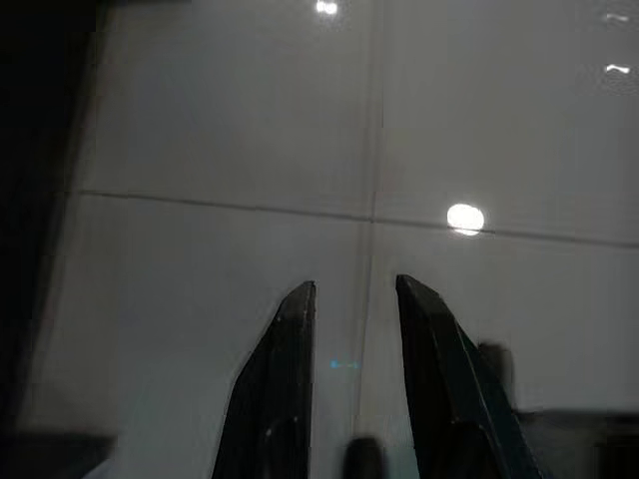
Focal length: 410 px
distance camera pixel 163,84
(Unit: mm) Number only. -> 786
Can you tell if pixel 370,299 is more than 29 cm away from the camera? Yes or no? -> Yes.
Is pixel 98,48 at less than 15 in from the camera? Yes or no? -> No.
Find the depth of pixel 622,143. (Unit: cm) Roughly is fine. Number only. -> 80
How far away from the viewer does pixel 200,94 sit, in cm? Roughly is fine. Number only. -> 78
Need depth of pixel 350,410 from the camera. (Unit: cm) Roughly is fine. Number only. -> 60
